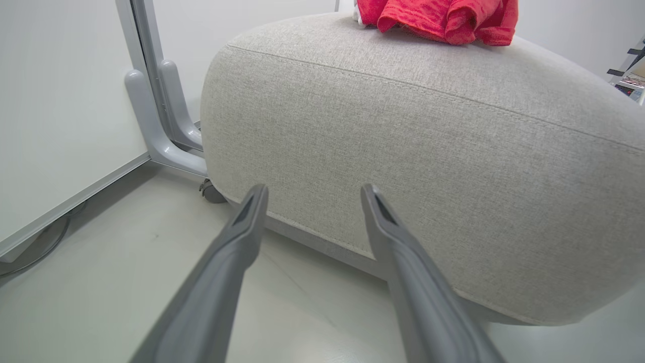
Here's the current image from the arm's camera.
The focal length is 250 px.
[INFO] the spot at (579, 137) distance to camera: 19 cm
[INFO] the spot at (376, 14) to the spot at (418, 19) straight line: 6 cm
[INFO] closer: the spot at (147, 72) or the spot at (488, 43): The spot at (488, 43)
